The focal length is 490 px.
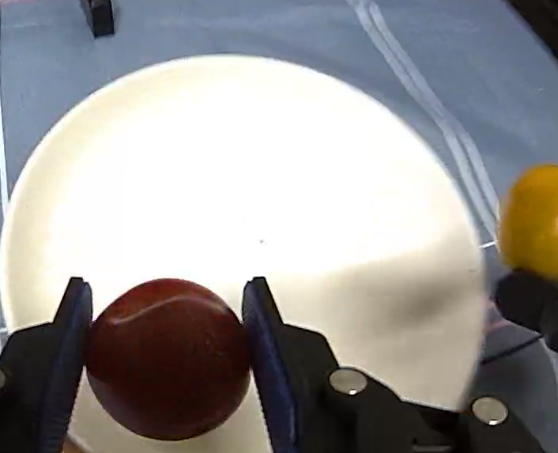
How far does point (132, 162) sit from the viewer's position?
0.856 ft

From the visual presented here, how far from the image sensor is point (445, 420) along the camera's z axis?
0.271ft

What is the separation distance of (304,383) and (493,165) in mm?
304

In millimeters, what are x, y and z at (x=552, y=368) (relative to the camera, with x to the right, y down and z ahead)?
(185, 96, 276)

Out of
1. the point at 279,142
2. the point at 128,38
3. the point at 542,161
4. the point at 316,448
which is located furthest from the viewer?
the point at 542,161

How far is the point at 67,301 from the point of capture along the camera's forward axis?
10.0 centimetres

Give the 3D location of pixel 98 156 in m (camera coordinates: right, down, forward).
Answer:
(-0.098, -0.038, 0.249)

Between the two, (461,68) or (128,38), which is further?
(461,68)

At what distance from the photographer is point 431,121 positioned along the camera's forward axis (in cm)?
33.9

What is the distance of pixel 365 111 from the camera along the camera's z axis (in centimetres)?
30.2

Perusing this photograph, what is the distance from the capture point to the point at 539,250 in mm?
134

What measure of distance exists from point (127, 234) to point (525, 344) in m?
0.253

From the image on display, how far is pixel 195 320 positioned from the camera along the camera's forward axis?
0.108m

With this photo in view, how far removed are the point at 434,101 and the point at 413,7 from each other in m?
0.117

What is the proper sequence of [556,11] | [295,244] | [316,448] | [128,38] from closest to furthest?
[316,448], [295,244], [128,38], [556,11]

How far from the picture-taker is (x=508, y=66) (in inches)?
15.86

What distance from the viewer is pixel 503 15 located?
460 mm

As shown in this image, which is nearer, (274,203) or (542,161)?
(274,203)

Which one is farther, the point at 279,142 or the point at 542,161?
the point at 542,161

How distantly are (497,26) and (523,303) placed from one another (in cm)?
40.3

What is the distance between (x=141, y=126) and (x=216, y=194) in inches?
2.32

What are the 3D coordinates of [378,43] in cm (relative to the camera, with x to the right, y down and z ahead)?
(8.5, -14.3, 36.9)

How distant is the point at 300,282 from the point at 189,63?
145 mm
